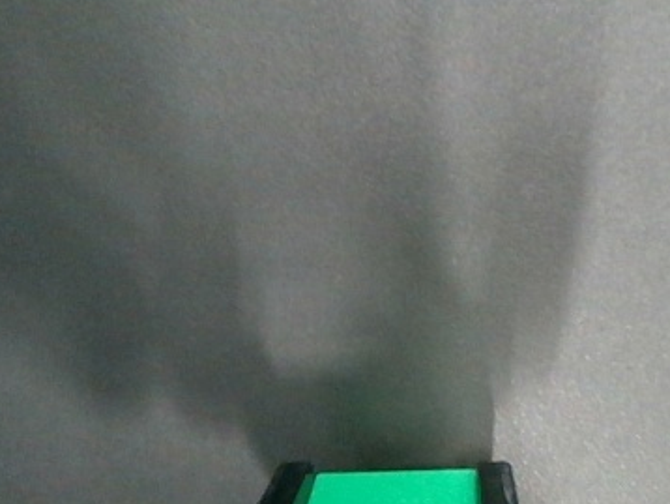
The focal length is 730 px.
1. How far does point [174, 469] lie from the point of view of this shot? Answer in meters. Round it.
I'd say 0.17 m.
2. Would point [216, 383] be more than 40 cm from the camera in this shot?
no
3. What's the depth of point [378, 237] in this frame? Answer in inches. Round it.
Estimated at 6 in.
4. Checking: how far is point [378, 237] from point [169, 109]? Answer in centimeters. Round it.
Approximately 5 cm.
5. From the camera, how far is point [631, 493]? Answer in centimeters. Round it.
16 cm or so.
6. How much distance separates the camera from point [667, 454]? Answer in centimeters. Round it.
Approximately 16 cm.
